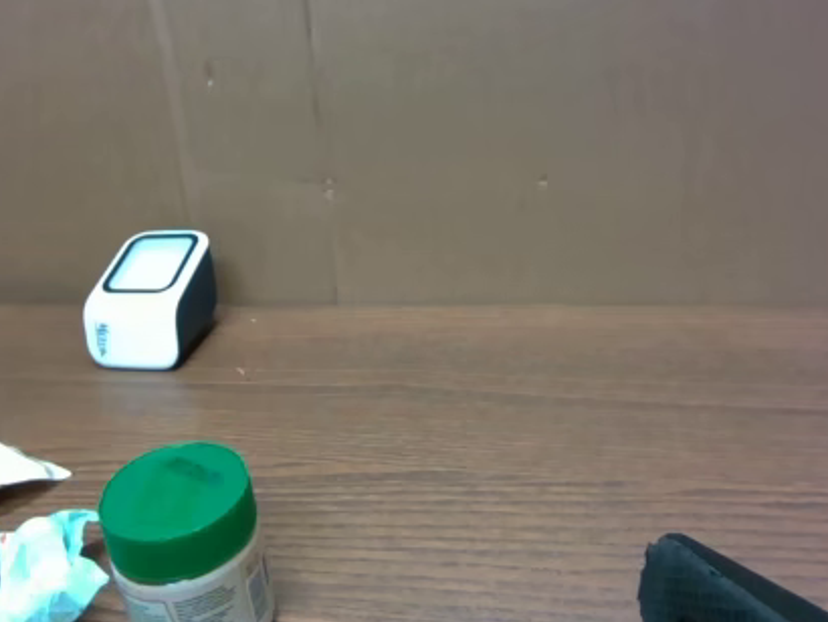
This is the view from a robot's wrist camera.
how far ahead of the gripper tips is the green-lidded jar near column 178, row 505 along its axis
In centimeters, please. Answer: 14.5 centimeters.
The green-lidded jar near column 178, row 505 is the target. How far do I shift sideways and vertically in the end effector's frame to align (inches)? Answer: Left by 2.5 inches / down by 4.4 inches.
